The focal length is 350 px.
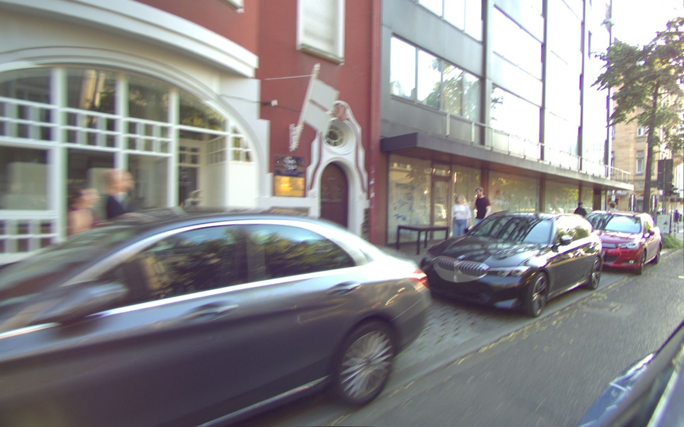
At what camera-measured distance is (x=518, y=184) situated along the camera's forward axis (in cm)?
1605

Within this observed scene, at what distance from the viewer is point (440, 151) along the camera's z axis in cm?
1030

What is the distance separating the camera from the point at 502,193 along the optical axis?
15.0 m

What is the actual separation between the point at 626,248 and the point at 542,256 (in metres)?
5.14

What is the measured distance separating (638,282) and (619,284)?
0.60m

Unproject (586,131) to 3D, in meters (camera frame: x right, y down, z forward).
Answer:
(15.33, -4.65, 21.75)

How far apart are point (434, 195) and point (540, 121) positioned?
32.9 feet

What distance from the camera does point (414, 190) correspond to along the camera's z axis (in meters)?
11.2

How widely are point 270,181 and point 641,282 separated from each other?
8.38 meters

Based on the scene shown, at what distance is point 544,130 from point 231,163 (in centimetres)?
1678

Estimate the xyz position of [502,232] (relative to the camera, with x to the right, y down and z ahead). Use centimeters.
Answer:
(342, 47, 732)

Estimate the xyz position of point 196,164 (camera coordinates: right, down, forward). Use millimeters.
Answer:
(-3197, -968, 8009)

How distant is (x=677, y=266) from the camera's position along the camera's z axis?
9.86m

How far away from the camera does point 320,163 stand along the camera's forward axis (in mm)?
8557

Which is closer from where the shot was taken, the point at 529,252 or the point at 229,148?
the point at 529,252

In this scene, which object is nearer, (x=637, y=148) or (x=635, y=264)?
(x=635, y=264)

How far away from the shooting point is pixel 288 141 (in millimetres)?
8035

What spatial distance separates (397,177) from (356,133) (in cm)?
212

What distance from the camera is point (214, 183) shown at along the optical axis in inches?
308

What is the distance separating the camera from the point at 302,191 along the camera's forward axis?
834cm

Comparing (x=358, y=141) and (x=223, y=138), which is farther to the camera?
(x=358, y=141)

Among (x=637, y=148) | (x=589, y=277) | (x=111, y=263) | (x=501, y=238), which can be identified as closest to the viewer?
(x=111, y=263)

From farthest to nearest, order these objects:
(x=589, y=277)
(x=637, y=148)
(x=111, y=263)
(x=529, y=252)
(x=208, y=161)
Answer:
(x=637, y=148), (x=208, y=161), (x=589, y=277), (x=529, y=252), (x=111, y=263)
